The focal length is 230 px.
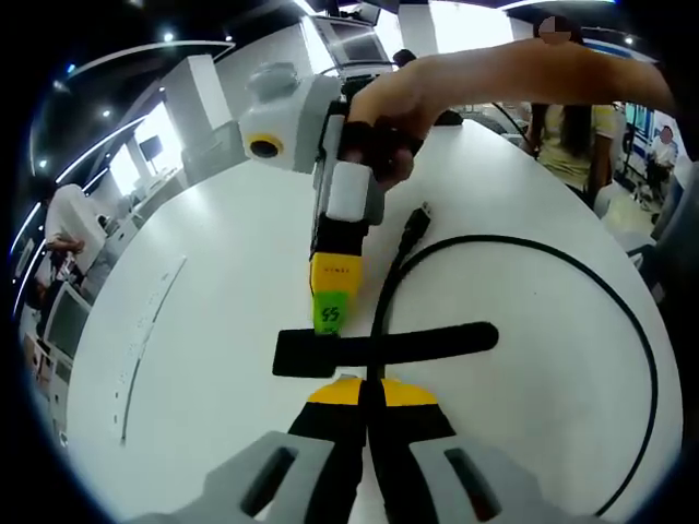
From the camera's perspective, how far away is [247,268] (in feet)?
0.709

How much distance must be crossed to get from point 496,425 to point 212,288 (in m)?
0.272

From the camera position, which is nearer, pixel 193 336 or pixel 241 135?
pixel 241 135

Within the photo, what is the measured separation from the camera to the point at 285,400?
0.122m

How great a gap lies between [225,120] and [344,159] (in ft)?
13.377

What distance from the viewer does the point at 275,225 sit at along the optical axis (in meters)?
0.259

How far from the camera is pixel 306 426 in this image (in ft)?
0.199

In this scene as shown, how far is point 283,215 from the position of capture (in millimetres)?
272

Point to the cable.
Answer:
(622, 300)

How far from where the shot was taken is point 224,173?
1.850ft

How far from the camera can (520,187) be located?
0.759 feet

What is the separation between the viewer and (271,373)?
5.33 inches

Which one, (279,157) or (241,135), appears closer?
(241,135)

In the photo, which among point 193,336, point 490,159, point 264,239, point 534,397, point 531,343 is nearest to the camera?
point 534,397

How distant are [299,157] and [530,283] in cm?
19.8

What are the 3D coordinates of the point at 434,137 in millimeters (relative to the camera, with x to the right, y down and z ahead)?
(135, -268, 395)

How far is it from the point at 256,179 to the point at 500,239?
17.75 inches

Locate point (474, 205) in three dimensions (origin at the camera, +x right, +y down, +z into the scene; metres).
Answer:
(0.113, -0.068, 0.218)
